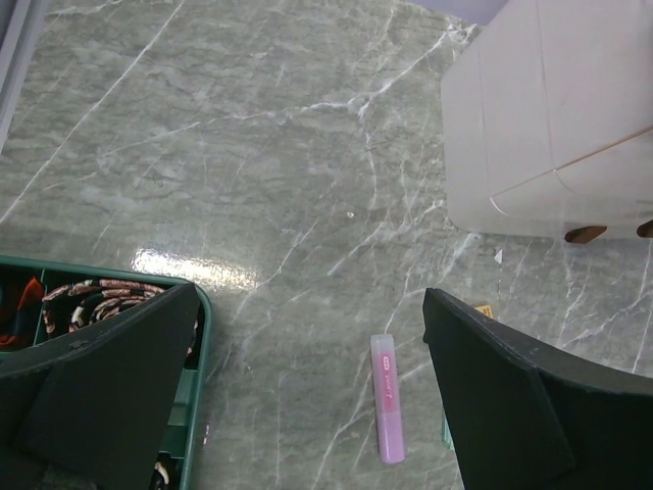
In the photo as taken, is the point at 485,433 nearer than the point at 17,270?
Yes

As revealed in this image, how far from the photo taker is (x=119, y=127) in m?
0.38

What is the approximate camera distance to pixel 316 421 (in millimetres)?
375

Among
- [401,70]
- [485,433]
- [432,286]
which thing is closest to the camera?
[485,433]

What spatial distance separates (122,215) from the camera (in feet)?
1.20

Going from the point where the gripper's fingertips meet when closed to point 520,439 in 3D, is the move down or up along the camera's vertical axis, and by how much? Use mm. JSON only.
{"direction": "down", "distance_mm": 19}

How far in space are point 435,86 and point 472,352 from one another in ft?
1.41

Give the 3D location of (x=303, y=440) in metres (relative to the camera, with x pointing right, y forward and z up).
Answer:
(-0.020, 0.370, -0.180)

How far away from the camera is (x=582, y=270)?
0.47 m

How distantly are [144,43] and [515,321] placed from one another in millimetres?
485

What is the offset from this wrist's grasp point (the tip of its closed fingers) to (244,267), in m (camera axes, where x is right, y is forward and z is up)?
(-0.071, 0.233, -0.002)

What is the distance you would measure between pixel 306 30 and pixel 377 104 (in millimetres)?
112

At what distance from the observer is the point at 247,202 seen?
0.39m

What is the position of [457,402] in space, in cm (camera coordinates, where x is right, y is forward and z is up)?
(3.7, 11.2, -4.4)

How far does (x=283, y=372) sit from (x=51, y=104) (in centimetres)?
32.9

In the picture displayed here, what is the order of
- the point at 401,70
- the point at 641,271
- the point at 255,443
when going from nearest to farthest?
the point at 255,443
the point at 401,70
the point at 641,271

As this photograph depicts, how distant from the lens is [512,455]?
3.14 inches

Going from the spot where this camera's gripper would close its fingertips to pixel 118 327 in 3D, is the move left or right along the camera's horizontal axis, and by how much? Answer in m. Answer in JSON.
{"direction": "left", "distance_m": 0.045}

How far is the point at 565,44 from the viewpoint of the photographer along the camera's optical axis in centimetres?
28.2

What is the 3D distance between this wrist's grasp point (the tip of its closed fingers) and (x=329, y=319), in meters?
0.25

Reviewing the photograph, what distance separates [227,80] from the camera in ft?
1.33

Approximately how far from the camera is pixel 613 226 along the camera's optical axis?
392 millimetres

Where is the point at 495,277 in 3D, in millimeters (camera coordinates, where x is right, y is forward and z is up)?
(188, 440, -33)

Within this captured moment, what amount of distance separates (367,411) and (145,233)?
271mm

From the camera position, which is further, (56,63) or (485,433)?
(56,63)

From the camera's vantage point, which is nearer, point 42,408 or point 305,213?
point 42,408

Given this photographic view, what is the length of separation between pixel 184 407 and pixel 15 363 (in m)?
0.26
